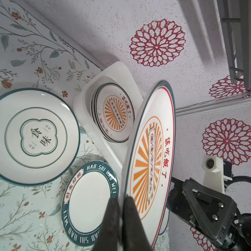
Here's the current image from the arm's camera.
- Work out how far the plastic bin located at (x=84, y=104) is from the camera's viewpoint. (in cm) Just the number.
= 31.1
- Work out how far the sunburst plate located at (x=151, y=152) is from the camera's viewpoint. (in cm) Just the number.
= 15.4
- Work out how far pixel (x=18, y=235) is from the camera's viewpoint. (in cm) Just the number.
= 24.0
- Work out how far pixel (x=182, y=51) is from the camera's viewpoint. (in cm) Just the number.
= 45.3
